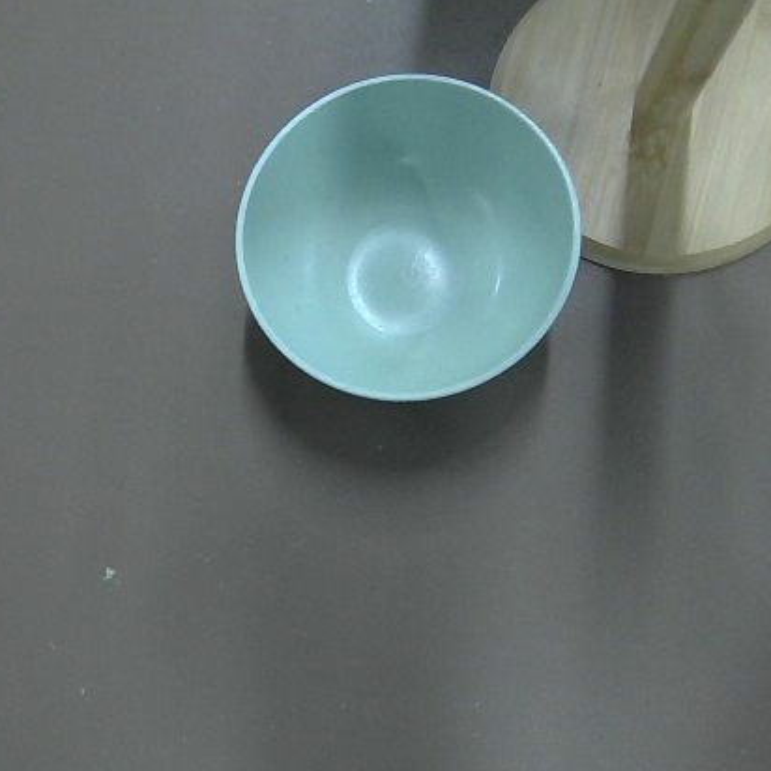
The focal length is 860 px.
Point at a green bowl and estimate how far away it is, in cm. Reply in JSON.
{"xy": [408, 223], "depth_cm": 38.9}
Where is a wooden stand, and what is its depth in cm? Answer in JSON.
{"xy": [683, 83], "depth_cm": 34.3}
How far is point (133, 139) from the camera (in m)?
0.426
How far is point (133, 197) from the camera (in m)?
0.421
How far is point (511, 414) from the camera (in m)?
0.380
